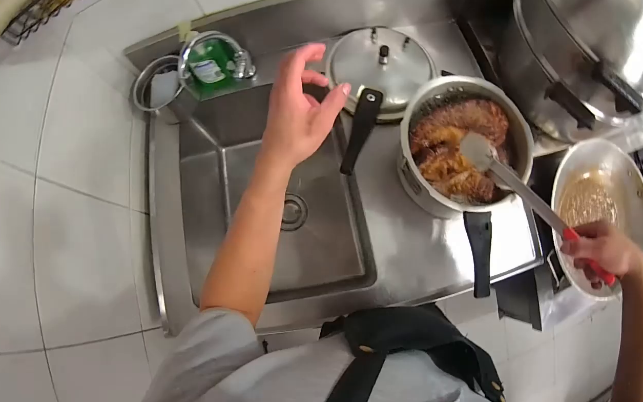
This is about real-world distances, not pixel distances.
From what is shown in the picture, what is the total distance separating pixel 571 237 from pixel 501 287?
677mm

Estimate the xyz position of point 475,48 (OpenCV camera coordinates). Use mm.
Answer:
(410, -387, 690)

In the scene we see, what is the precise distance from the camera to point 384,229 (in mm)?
638

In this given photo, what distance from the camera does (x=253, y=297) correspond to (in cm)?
38.5

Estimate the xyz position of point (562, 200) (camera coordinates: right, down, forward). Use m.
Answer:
(0.626, 0.018, 0.651)

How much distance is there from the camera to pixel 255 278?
377 millimetres

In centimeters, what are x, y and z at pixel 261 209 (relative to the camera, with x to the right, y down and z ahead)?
(-6.6, 0.9, 34.5)

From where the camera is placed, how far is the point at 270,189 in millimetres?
338

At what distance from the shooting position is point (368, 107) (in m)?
0.661

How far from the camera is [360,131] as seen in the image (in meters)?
0.669

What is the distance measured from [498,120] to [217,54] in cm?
61.3

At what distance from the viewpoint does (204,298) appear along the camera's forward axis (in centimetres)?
37.7

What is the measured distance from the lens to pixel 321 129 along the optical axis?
0.322 m

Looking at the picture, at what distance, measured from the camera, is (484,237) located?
48.7 cm

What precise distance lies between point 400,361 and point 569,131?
0.712m
